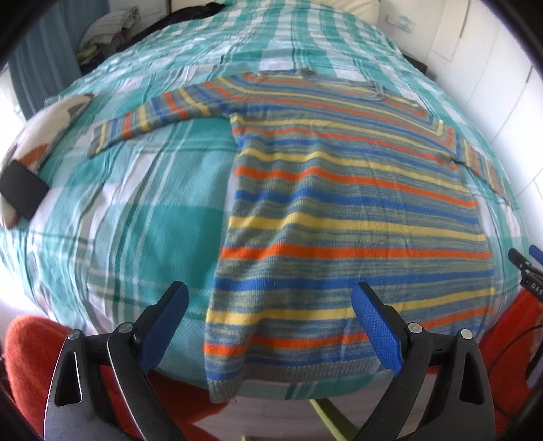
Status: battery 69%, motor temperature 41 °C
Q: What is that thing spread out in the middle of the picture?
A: It's a sweater with colorful stripes, laid out flat.
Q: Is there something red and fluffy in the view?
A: Yes, there is something red and fluffy along the lower edges.
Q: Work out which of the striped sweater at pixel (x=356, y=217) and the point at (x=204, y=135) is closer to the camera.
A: the striped sweater at pixel (x=356, y=217)
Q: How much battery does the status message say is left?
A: 69%
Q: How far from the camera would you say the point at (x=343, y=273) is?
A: about 6.4 inches
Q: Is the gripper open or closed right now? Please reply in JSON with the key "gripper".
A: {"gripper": "open"}
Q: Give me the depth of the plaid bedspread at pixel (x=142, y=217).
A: about 7.0 inches
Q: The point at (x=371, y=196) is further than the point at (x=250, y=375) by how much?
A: about 1.9 inches
